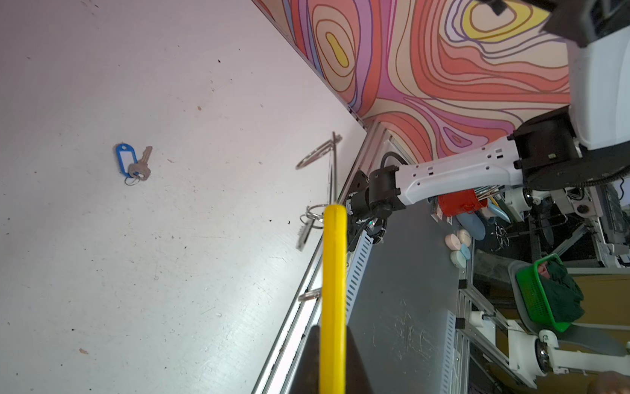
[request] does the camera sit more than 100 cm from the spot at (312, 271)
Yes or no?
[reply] No
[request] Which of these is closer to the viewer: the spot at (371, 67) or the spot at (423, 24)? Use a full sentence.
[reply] Between the spot at (371, 67) and the spot at (423, 24), the one that comes first in depth is the spot at (423, 24).
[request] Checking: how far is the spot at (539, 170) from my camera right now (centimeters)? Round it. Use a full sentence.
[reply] The image puts the spot at (539, 170) at a depth of 34 cm.
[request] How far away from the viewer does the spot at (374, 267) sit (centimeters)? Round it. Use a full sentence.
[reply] From the lens, the spot at (374, 267) is about 60 cm away.
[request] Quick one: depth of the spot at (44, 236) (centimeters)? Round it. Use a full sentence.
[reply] Relative to the camera, the spot at (44, 236) sits at a depth of 31 cm.
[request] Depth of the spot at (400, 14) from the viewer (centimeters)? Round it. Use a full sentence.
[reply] The spot at (400, 14) lies at roughly 56 cm from the camera.
